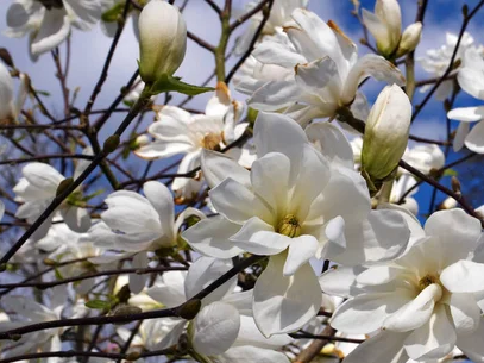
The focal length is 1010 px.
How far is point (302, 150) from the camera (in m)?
0.473
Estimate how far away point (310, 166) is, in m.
0.474
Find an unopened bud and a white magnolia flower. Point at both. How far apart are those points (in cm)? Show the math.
Unopened bud: at (385, 133), depth ≈ 49.8 cm
White magnolia flower: at (295, 220), depth ≈ 49.6 cm
Difference in the image plane ≈ 6.2 cm
Depth difference = 49.8 - 49.6 = 0.2 cm
Total distance = √(difference in the image plane² + depth difference²) = √(6.2² + 0.2²) = 6.2 cm
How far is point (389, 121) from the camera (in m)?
0.499
